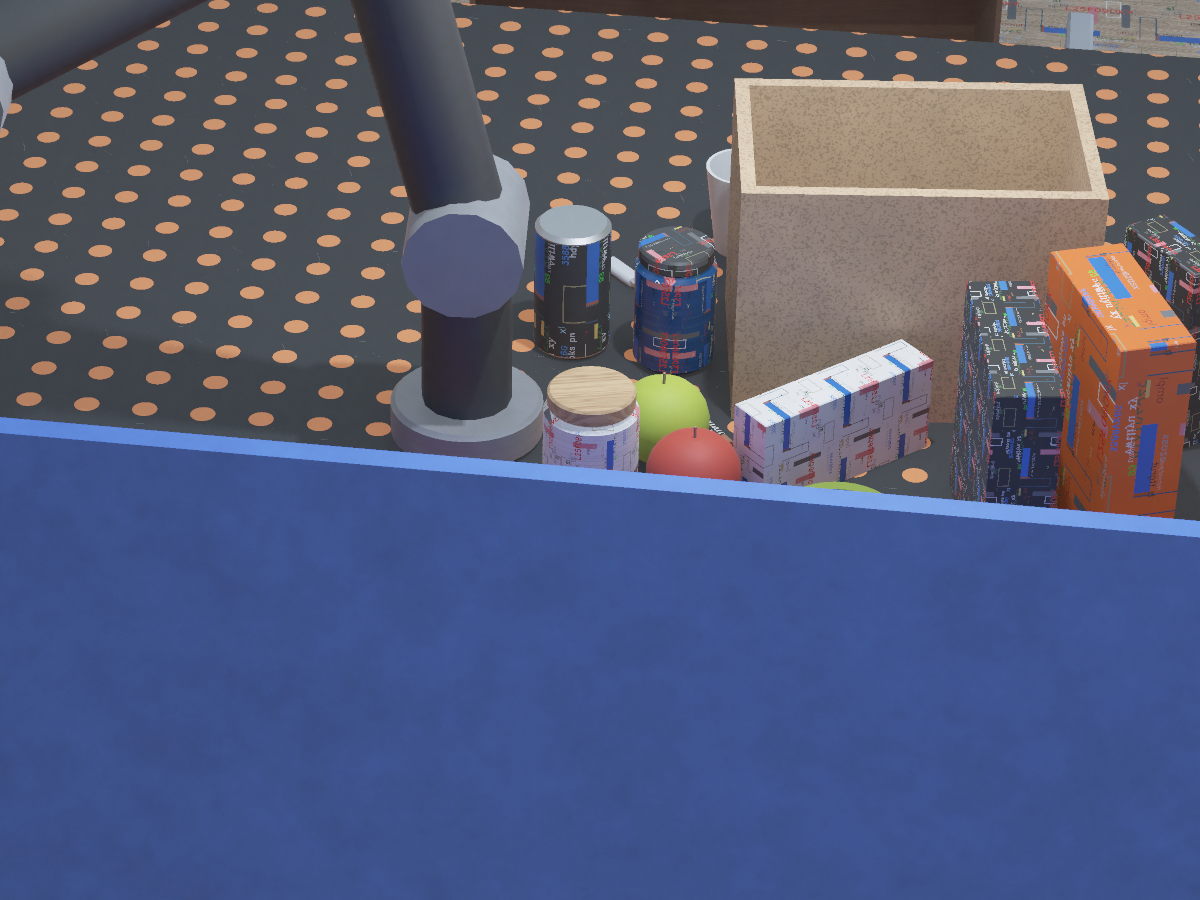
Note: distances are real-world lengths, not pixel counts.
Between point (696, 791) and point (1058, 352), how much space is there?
504mm

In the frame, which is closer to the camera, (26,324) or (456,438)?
(456,438)

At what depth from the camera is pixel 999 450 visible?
2.771 m

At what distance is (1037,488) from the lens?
279.2cm

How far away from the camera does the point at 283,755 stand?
2706mm

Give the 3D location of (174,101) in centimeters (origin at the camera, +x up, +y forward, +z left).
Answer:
(34.0, 352.1, 41.5)

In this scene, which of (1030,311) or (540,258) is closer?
(1030,311)

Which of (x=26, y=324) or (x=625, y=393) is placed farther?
(x=26, y=324)

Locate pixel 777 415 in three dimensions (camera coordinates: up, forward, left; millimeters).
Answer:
(28, 2913, -143)

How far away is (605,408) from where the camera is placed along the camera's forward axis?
2880 mm

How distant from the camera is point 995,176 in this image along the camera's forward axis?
10.335 feet

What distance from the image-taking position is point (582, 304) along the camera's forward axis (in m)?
3.106

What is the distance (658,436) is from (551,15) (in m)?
0.851

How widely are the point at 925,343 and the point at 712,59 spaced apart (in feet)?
2.237

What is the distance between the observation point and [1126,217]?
336.5 centimetres

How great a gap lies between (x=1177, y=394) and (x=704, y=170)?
74.1 centimetres

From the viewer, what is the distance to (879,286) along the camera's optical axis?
9.821 feet
